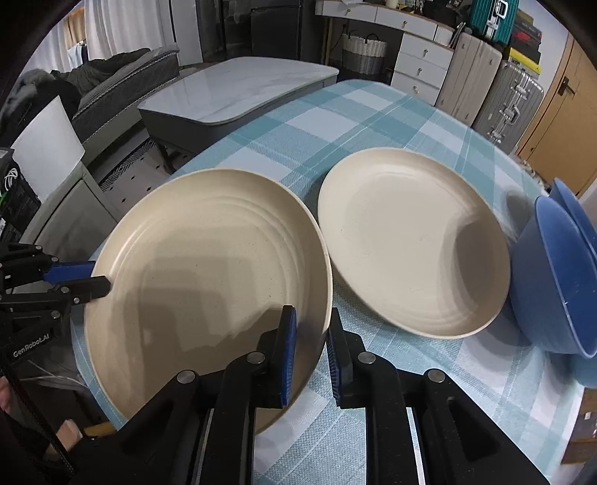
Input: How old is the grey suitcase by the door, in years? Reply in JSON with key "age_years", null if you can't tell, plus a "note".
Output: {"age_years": null, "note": "can't tell the suitcase's age from a photo"}
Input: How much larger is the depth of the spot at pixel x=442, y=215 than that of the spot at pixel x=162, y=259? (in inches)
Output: 2.3 in
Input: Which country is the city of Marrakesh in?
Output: Morocco
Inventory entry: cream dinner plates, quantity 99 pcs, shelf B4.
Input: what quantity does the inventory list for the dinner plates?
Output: The inventory lists 99 pcs of the dinner plates.
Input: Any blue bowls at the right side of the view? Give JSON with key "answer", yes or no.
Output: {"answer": "yes"}
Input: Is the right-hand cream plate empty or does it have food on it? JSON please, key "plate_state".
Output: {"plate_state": "empty"}
